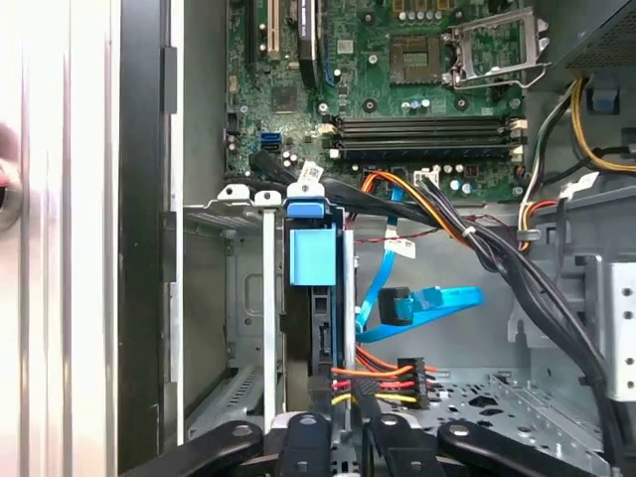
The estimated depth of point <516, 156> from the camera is 31.7 cm.
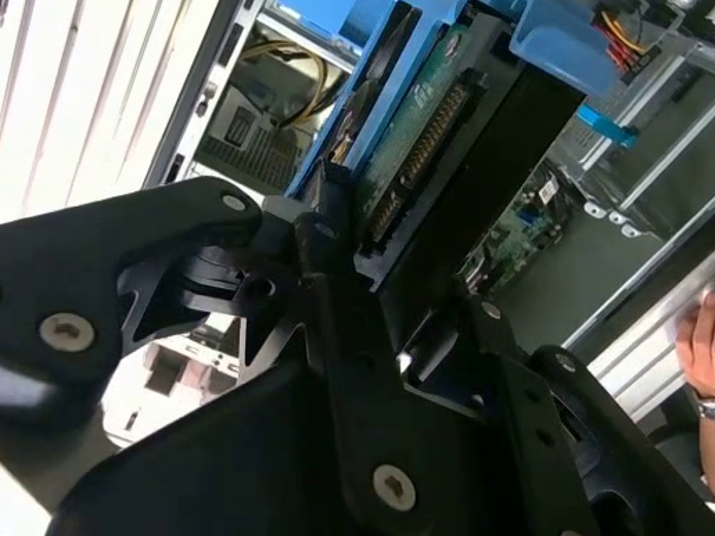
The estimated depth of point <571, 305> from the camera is 46.2 cm.
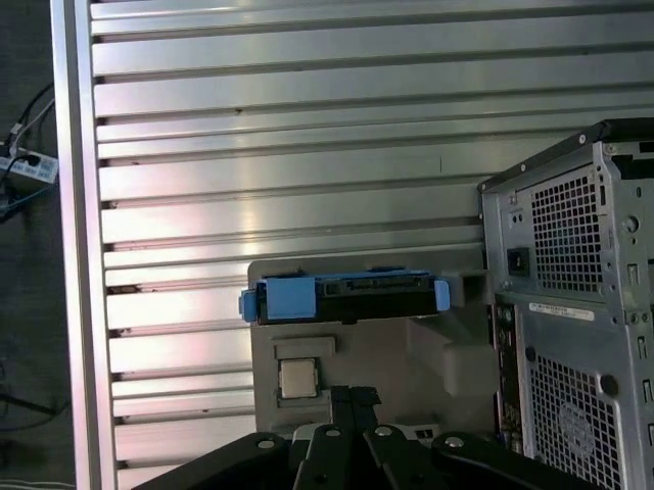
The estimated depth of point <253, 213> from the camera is 38.1 cm.
